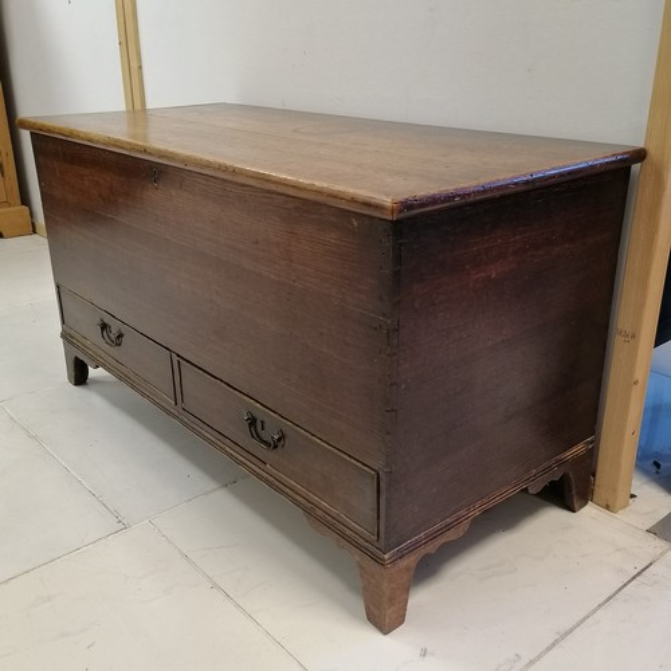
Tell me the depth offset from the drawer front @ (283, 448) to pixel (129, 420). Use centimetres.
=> 60 centimetres
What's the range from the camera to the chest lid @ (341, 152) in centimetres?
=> 201 centimetres
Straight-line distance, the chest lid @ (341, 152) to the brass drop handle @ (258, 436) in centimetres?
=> 52 centimetres
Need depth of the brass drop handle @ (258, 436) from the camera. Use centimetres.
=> 213 centimetres
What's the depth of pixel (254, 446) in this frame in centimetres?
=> 216 centimetres
